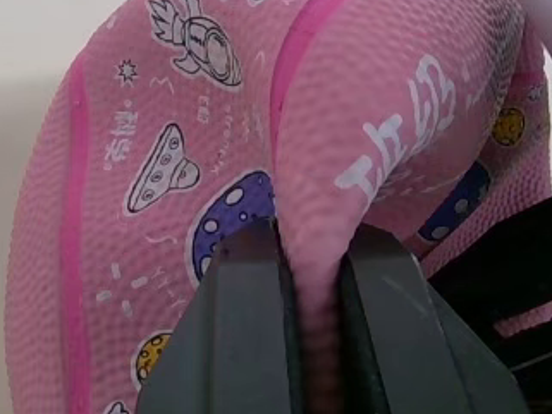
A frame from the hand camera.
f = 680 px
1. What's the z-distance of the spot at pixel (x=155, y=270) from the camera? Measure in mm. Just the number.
116
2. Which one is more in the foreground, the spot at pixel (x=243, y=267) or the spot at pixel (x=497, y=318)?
spot at pixel (x=243, y=267)
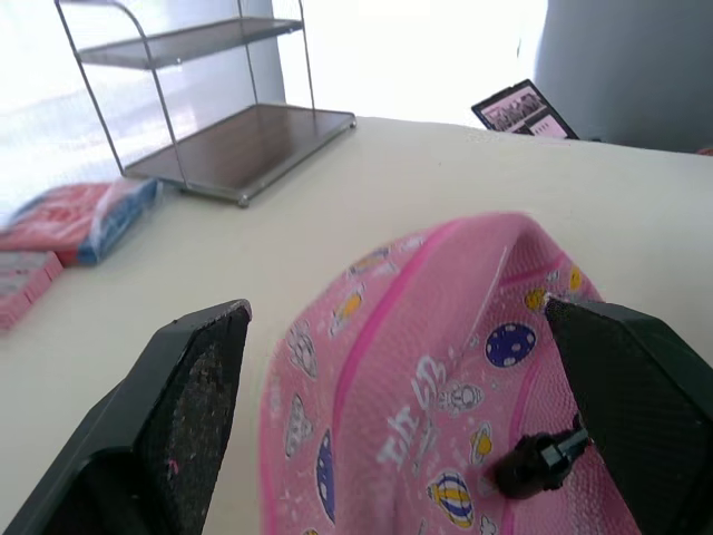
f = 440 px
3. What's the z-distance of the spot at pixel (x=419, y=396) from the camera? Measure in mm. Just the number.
103
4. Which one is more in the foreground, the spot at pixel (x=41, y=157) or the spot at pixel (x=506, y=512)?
spot at pixel (x=506, y=512)
